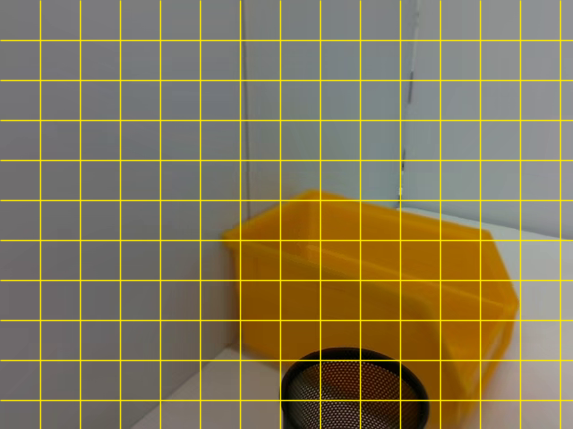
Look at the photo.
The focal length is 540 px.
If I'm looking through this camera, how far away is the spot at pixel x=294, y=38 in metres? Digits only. 0.502
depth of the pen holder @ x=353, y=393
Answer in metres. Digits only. 0.353
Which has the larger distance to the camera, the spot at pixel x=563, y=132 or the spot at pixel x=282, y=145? spot at pixel x=563, y=132
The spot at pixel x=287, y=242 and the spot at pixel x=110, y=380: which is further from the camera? spot at pixel x=287, y=242
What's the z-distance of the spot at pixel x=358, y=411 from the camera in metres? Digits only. 0.357
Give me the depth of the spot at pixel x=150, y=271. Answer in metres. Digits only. 0.404
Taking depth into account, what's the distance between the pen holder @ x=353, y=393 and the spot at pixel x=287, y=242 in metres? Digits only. 0.209
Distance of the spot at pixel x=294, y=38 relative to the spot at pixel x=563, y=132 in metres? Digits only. 0.411
